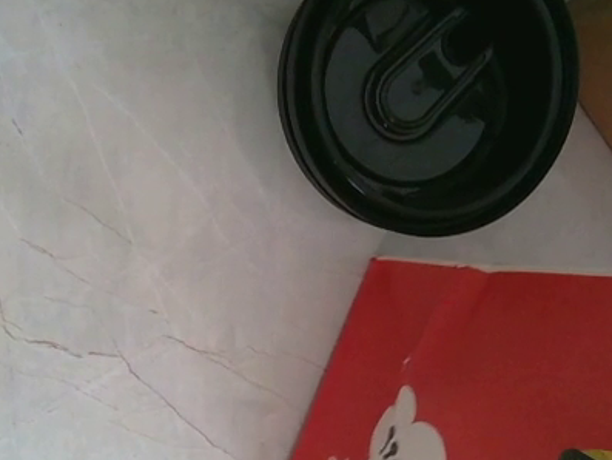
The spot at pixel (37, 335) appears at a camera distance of 17.6 cm.
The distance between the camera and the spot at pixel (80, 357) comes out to 18.1 cm.
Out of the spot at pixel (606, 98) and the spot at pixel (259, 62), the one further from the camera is the spot at pixel (606, 98).
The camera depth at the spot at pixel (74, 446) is 18.2 cm.
